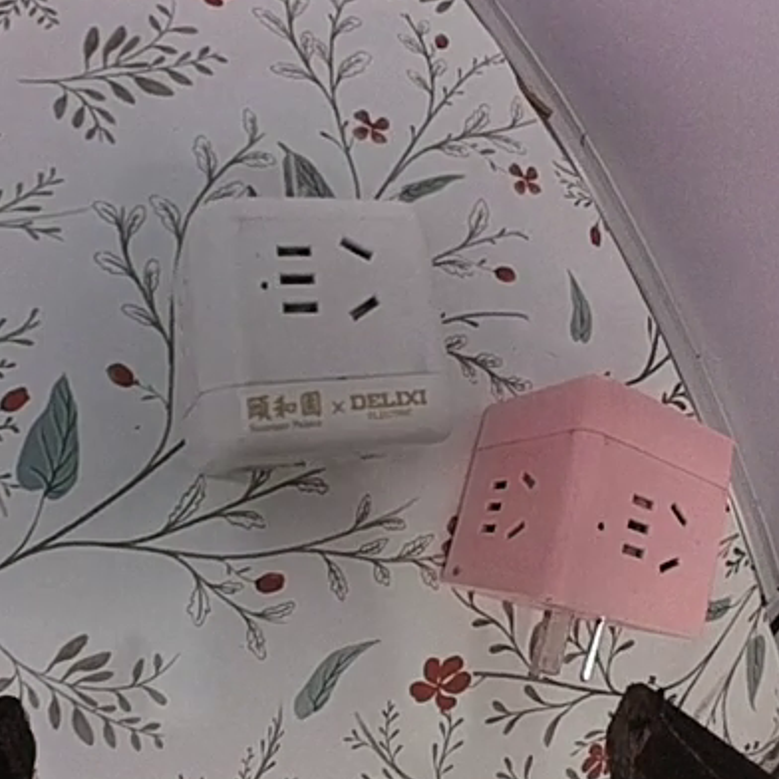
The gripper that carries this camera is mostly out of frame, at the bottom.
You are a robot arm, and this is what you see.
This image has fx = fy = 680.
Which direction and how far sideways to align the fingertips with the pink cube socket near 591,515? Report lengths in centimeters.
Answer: 6.5 centimeters right, more or less.
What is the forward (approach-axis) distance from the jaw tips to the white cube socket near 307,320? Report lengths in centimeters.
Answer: 7.1 centimeters forward.
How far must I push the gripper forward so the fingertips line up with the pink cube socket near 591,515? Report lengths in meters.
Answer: 0.061 meters or so.
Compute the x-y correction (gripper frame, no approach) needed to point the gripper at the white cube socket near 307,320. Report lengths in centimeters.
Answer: Move the gripper 0.2 centimeters left and 4.2 centimeters up.
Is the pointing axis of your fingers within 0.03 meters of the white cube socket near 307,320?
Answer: no
